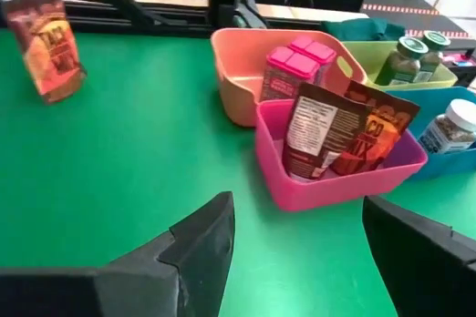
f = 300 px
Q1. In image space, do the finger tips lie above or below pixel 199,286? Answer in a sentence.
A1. In the camera image, the finger tips are above pixel 199,286.

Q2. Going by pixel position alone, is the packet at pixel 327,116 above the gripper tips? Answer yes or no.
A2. Yes.

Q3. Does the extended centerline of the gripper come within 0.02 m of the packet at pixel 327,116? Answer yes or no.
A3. No.

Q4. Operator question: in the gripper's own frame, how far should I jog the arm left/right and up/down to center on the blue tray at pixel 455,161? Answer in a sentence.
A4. The in-plane displacement from the gripper axis to the blue tray at pixel 455,161 amounts to 0.231 m right and 0.091 m down.

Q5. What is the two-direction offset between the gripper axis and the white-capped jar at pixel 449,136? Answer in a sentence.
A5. In the end effector's frame, pointing the fingers straight at the white-capped jar at pixel 449,136 calls for a shift of 0.202 m right and 0.049 m down.

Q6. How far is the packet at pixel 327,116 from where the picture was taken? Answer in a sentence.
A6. The packet at pixel 327,116 sits about 0.313 m away.

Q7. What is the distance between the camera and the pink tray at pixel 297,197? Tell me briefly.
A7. About 0.305 m.

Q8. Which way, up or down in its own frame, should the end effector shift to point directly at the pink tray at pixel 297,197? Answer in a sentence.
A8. To aim directly at the pink tray at pixel 297,197, the end effector must shift, in its own frame, down.

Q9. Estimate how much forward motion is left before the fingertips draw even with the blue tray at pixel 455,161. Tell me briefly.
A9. Close to 0.271 m.

